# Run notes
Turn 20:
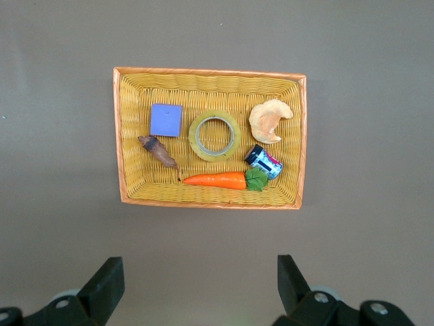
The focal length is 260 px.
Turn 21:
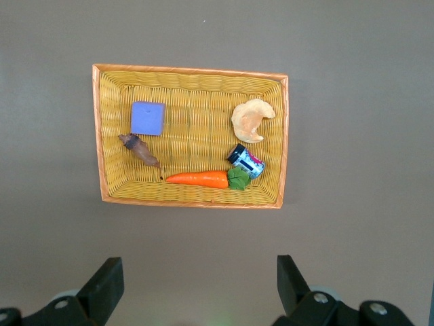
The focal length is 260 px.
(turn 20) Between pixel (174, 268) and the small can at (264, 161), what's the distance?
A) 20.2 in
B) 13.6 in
B
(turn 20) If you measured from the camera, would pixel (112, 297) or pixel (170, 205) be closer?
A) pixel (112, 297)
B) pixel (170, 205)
A
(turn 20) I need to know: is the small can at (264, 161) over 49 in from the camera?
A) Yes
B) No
B
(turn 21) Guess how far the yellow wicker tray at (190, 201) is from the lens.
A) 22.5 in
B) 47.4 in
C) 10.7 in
A
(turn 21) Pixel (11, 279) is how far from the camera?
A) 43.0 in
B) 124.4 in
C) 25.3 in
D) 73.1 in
C
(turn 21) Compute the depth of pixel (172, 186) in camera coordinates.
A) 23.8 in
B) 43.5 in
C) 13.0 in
A
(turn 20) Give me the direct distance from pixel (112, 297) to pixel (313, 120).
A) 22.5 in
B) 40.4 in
A
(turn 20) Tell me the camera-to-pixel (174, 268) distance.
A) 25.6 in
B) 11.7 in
A
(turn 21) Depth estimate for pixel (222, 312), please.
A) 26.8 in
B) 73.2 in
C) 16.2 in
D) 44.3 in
A
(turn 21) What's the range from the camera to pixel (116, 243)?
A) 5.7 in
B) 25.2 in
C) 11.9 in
B
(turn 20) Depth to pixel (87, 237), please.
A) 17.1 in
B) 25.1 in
B
